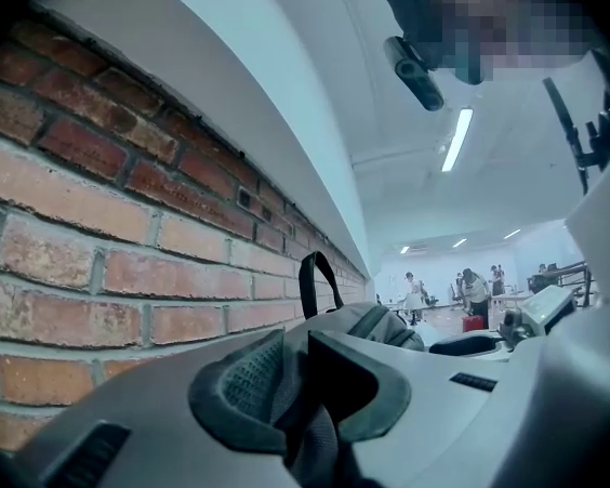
Which is farther out, pixel [158, 171] or pixel [146, 293]?
=> Pixel [158, 171].
How long would a straight line from pixel [435, 303] to pixel [178, 248] be?
=> 554.3 cm.
How far is it from pixel [241, 312] over to pixel [146, 293]?
=> 16.2 cm.
depth from camera for pixel [431, 216]
=> 282.3 cm.
Roughly how much farther back than pixel [178, 248] is pixel [435, 303]?
=> 361.5 cm.
Which of pixel [241, 312] and pixel [387, 135] is the camera farther from?
=> Pixel [387, 135].
